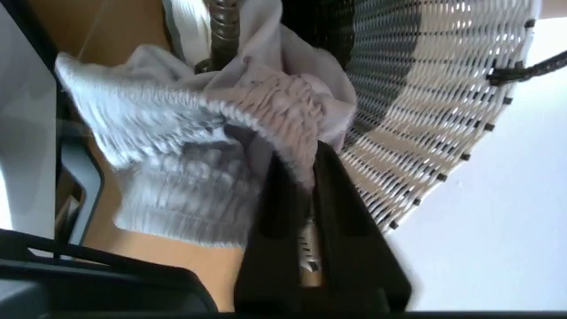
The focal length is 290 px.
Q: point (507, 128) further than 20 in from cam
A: Yes
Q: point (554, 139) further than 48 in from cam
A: No
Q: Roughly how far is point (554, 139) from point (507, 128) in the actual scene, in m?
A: About 0.092 m
